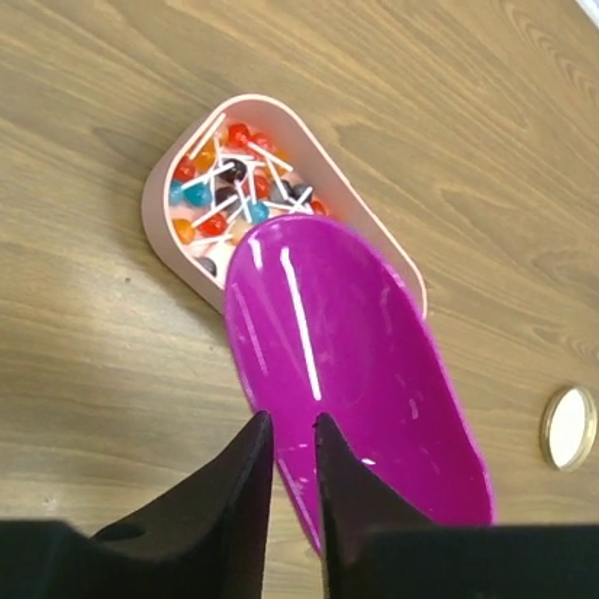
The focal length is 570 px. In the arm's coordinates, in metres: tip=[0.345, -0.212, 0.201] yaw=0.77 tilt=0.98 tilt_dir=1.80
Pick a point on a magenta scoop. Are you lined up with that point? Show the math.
Magenta scoop: pixel (329, 337)
Spot straight below the gripper: (89, 368)
Offset right in the image ≈ 0.023 m
Offset up in the image ≈ 0.022 m
Image right, in the arm's axes = (cos(yaw), sin(yaw)) = (cos(0.77), sin(0.77)) = (0.718, 0.696)
Image up, in the arm's axes = (-sin(yaw), cos(yaw)) = (-0.696, 0.718)
Move = offset right · image right + offset up · image up = 0.023 · (0.718, 0.696) + 0.022 · (-0.696, 0.718) = (0.001, 0.032) m
Target = tip + move = (0.345, -0.212) + (0.001, 0.032) = (0.346, -0.180) m
Length of the move = √(0.001² + 0.032²) = 0.032 m
Lined up (within 0.02 m)? 0.032 ≥ 0.02, so no
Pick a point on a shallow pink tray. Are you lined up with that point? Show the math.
Shallow pink tray: pixel (261, 112)
Spot straight below the gripper: (89, 368)
Offset right in the image ≈ 0.083 m
Offset up in the image ≈ 0.135 m
Image right, in the arm's axes = (cos(yaw), sin(yaw)) = (cos(0.77), sin(0.77)) = (0.718, 0.696)
Image up, in the arm's axes = (-sin(yaw), cos(yaw)) = (-0.696, 0.718)
Move = offset right · image right + offset up · image up = 0.083 · (0.718, 0.696) + 0.135 · (-0.696, 0.718) = (-0.034, 0.155) m
Target = tip + move = (0.345, -0.212) + (-0.034, 0.155) = (0.311, -0.057) m
Length of the move = √((-0.034)² + 0.155²) = 0.159 m
Lined up (within 0.02 m)? 0.159 ≥ 0.02, so no
